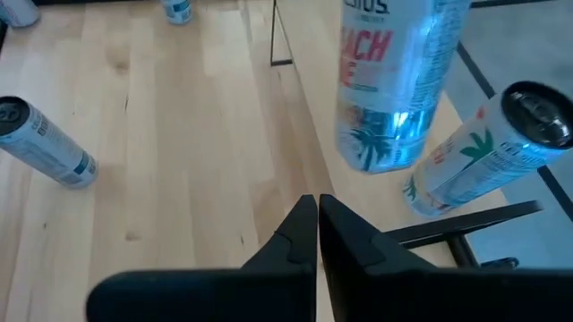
What depth does the camera see the surface at (38, 131) at? Answer in centimetres. Roughly is fine.

34

Depth of the surface at (443, 249) from the viewer? Answer in centimetres. Roughly is fine.

46

Estimate the distance from the camera to the surface at (118, 241). Answer in centimetres. Roughly is fine.

43

How far off is the surface at (443, 249) from the surface at (225, 115)? Answer in centimetres. Roughly is fine.

43

whats closer to the camera the surface at (82, 238) or the surface at (225, 115)

surface at (82, 238)

How far apart are the surface at (160, 231) and the surface at (118, 241) in real space, point to point? Answer in centimetres. Roughly is fine.

6

